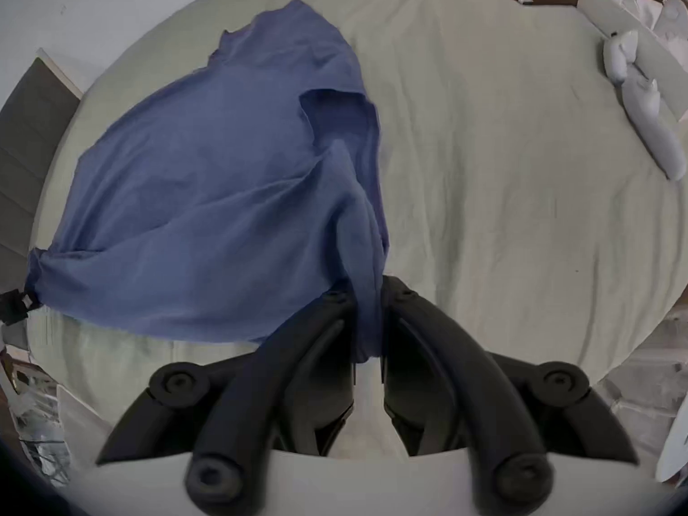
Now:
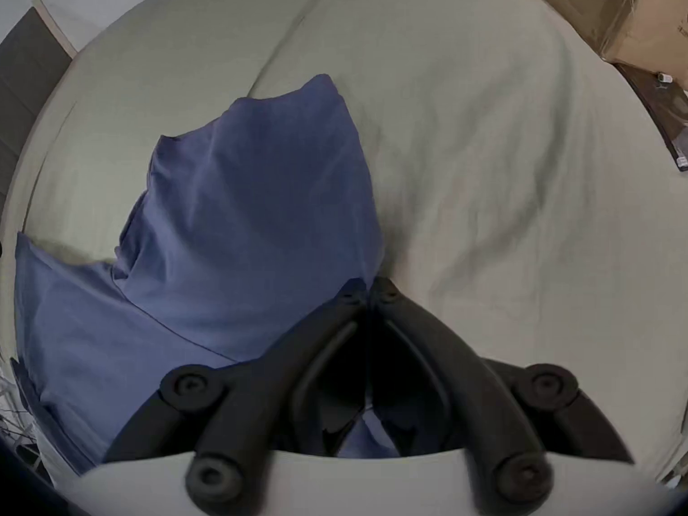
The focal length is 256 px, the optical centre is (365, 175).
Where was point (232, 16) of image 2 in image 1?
[229, 14]
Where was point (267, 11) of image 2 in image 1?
[250, 5]
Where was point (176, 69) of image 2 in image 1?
[202, 42]
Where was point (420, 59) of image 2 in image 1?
[331, 0]
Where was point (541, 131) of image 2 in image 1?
[392, 5]
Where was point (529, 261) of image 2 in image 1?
[384, 39]
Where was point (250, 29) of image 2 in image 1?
[243, 14]
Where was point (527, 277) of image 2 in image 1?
[383, 43]
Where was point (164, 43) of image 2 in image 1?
[184, 38]
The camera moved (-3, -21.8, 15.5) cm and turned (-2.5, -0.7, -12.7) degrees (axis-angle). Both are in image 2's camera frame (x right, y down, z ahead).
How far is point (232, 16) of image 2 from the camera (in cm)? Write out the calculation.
Match in image 1: (229, 14)
Lens distortion: too large to triangulate
Estimated depth ≈ 26.6 cm
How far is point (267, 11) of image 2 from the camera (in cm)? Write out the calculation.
Match in image 1: (250, 5)
Lens distortion: too large to triangulate
Estimated depth ≈ 25.8 cm
